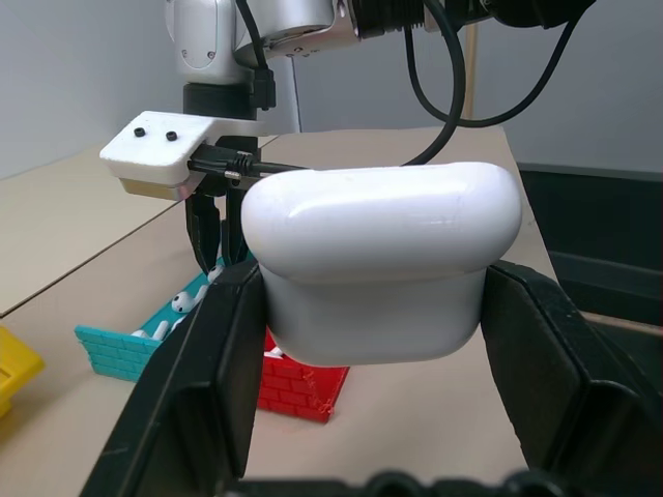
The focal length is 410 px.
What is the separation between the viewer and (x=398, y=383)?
0.20 metres

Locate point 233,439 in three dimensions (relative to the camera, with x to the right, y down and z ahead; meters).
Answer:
(-0.016, 0.031, 0.067)

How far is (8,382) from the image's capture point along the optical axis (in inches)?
7.29

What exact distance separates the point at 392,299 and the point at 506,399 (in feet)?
0.10

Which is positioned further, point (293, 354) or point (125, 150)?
point (125, 150)

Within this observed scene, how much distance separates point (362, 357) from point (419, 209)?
40mm

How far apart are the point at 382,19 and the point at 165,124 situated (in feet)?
0.47

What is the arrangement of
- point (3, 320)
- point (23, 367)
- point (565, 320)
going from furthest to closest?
1. point (3, 320)
2. point (23, 367)
3. point (565, 320)

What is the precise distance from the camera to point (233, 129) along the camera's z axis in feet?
0.79

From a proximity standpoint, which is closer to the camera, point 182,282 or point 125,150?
point 125,150

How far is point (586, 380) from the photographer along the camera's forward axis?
59 millimetres

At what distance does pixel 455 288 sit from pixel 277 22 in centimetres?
21.0

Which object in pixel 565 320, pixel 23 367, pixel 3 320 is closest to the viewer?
pixel 565 320

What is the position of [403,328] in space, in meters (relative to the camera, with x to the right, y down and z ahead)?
(0.016, 0.017, 0.089)

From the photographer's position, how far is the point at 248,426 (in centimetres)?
7.5

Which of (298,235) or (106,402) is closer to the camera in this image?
(298,235)

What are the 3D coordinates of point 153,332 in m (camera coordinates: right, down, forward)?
(-0.110, 0.052, 0.250)

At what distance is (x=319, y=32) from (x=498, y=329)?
22.1cm

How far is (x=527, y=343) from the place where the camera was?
73 millimetres

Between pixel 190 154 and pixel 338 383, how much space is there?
136mm

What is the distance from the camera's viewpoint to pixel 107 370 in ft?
0.72

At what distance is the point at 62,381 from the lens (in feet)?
0.72

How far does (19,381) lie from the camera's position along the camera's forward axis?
18.9 centimetres
